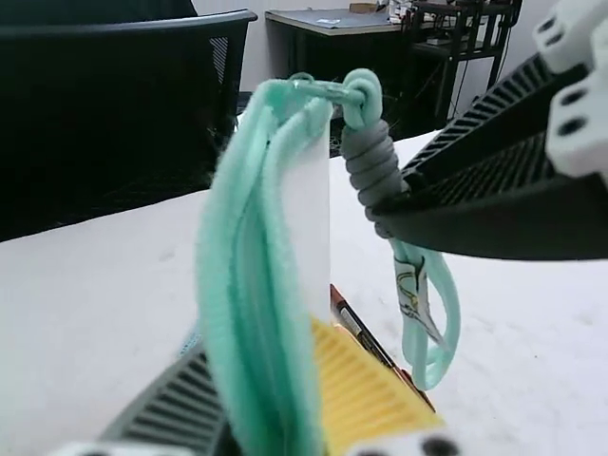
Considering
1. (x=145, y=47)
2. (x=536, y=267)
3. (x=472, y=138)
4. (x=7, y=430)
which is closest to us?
(x=472, y=138)

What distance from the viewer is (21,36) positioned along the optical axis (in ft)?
1.41

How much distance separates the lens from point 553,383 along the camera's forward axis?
29.9 cm

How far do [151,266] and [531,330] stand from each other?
326 mm

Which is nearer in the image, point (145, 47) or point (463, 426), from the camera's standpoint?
point (463, 426)

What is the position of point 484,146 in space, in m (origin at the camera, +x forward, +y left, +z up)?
(0.129, -0.054, 0.025)

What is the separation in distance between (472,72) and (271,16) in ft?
3.37

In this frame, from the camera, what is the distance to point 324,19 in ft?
6.16

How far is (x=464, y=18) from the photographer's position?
1.68 m

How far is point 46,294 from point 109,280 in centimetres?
4.9

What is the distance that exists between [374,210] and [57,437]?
0.24m

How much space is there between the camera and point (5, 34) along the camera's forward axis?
0.42 metres

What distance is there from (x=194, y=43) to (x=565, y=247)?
0.56 m

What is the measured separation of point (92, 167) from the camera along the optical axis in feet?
1.93

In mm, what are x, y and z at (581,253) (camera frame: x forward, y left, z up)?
(84, -54, -5)

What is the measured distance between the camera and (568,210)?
8.0cm

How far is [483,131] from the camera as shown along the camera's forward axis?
127 mm

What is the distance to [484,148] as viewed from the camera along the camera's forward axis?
0.424ft

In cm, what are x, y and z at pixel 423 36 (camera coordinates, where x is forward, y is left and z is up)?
(184.2, -51.1, 82.2)

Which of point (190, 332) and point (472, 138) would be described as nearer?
point (472, 138)

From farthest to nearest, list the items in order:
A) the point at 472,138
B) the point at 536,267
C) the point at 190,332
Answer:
the point at 536,267
the point at 190,332
the point at 472,138

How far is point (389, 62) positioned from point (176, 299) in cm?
191.3

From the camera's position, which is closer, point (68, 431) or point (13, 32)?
point (68, 431)
